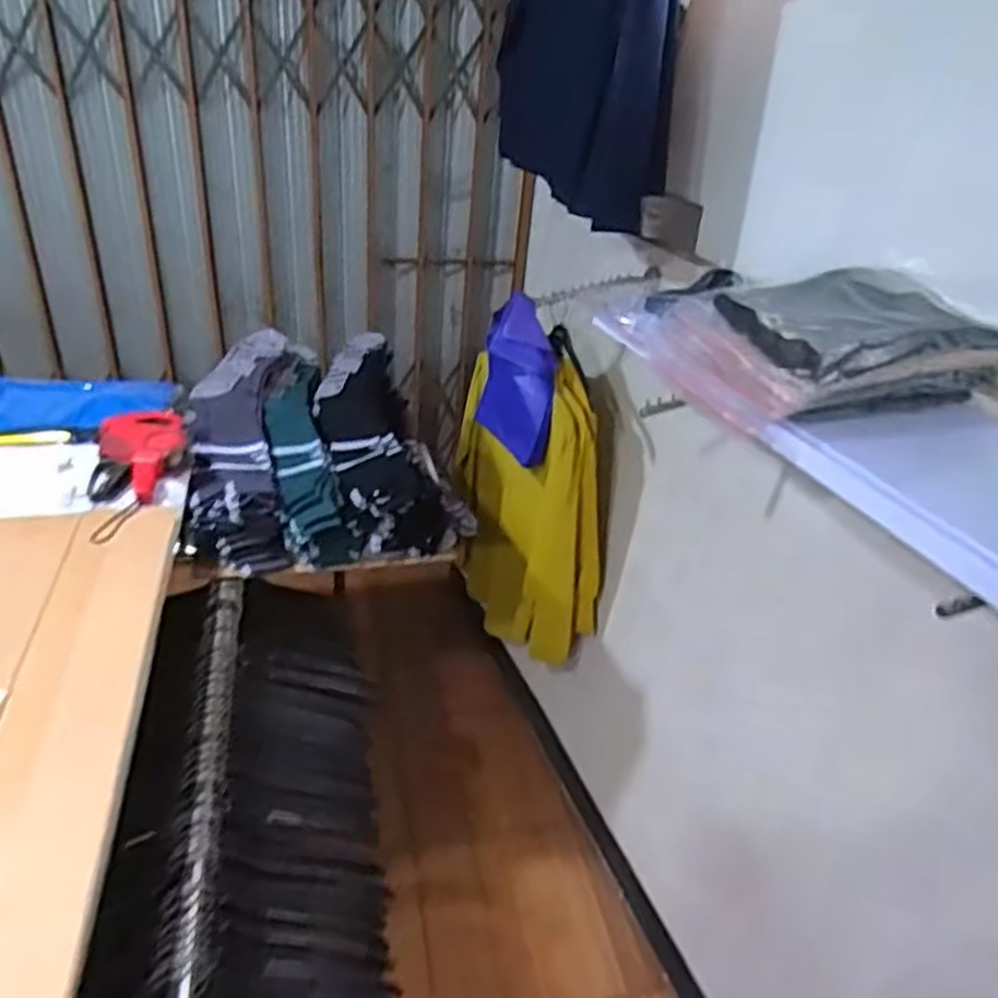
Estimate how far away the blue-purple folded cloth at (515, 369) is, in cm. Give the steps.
Edges: (529, 297), (508, 451)
True size across the view ≈ 33.1 cm
Size in pixels = √((529 - 508)² + (451 - 297)²) = 155 px
Focal length ≈ 780 px
Distance = focal length · true size / size in pixels = 780 · 33.1 / 155 = 166.6 cm
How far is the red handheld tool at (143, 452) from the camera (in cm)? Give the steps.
Edges: (98, 447), (185, 447)
True size across the view ≈ 13.5 cm
Size in pixels = 185 - 98 = 87 px
Distance = focal length · true size / size in pixels = 780 · 13.5 / 87 = 121.0 cm
